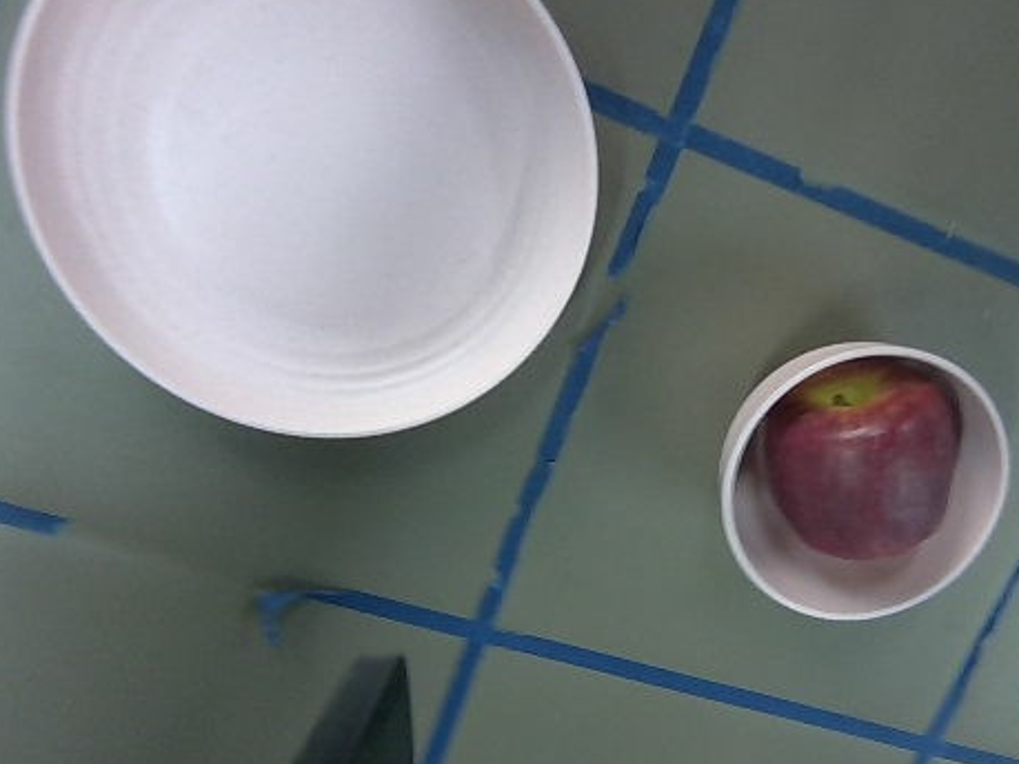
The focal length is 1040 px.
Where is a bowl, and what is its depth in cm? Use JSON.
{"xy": [826, 587], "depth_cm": 44.5}
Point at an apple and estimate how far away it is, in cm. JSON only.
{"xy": [860, 449], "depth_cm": 40.3}
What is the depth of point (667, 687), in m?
0.50
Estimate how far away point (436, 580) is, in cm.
46.2
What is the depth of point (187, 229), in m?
0.38
